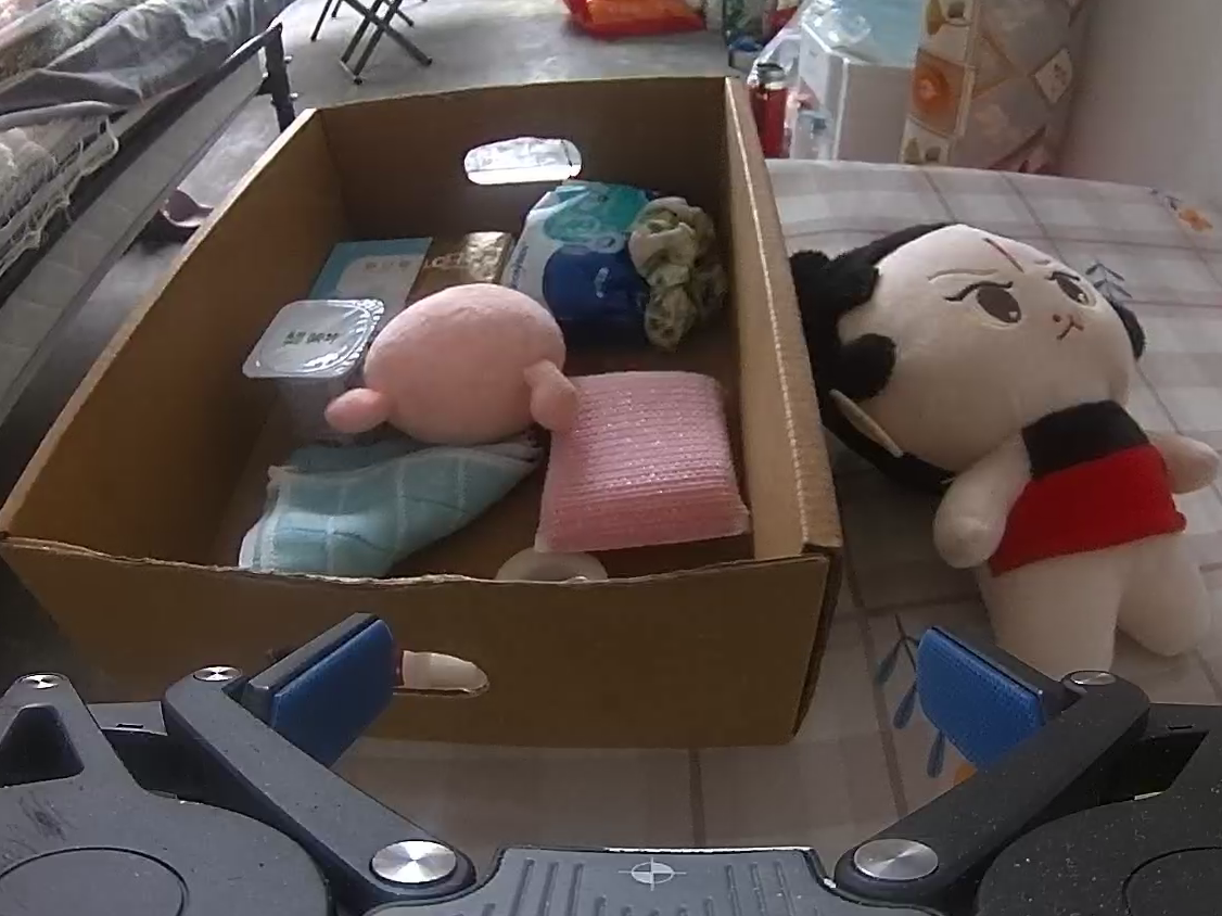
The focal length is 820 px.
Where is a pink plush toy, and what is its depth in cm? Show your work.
Location: (469, 364)
Edges: (451, 287), (451, 444)
Size in pixels = 444 - 287 = 157 px
True size ≈ 7.0 cm
Distance from the camera = focal length · true size / size in pixels = 820 · 7.0 / 157 = 36.6 cm
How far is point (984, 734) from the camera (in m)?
0.108
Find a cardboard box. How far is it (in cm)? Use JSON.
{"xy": [125, 521], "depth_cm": 27.9}
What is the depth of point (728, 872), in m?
0.060
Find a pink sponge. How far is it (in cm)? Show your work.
Location: (644, 457)
Edges: (549, 468), (729, 449)
Size in pixels = √((729 - 549)² + (468 - 449)²) = 181 px
True size ≈ 7.5 cm
Distance from the camera = focal length · true size / size in pixels = 820 · 7.5 / 181 = 34.0 cm
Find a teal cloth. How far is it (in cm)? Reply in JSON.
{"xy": [348, 510], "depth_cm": 31.5}
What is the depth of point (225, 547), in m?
0.339
